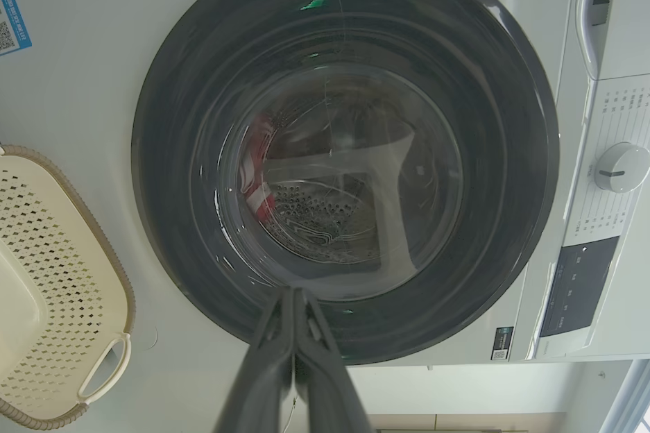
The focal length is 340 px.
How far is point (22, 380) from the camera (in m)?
0.420
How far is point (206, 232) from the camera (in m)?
0.419
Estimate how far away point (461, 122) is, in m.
0.327
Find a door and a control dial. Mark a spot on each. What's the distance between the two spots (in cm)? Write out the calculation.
Door: at (166, 206), depth ≈ 37.9 cm
Control dial: at (620, 167), depth ≈ 32.5 cm
Difference across the image ≈ 47.4 cm
Depth difference = 37.9 - 32.5 = 5.4 cm
Total distance = √(difference across the image² + depth difference²) = √(47.4² + 5.4²) = 47.7 cm
